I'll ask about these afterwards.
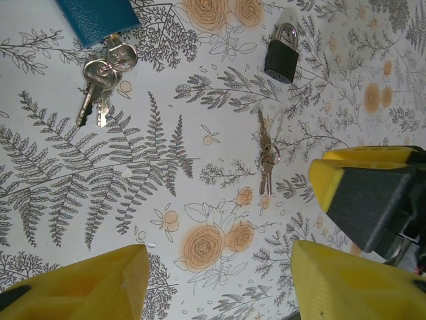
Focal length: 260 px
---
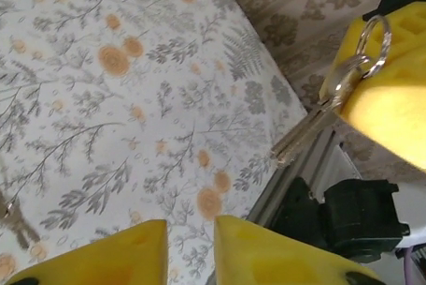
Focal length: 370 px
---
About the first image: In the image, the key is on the left.
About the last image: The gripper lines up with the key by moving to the right.
